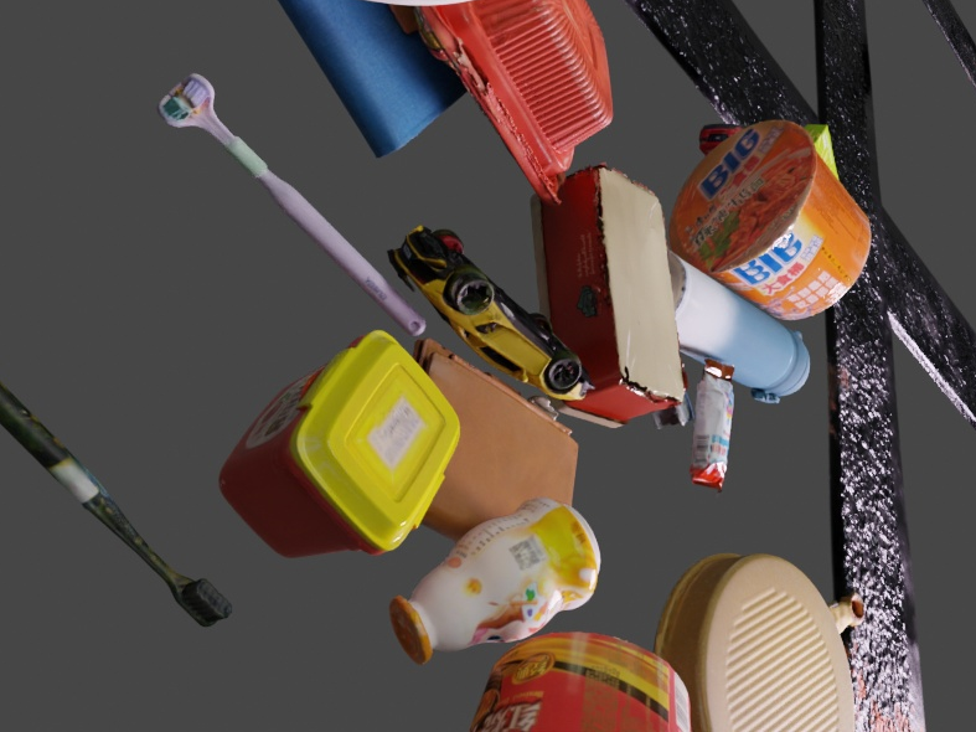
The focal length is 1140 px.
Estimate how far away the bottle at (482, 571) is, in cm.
59.2
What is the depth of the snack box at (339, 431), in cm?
53.1
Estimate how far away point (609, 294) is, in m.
0.756
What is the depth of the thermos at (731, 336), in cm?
92.8
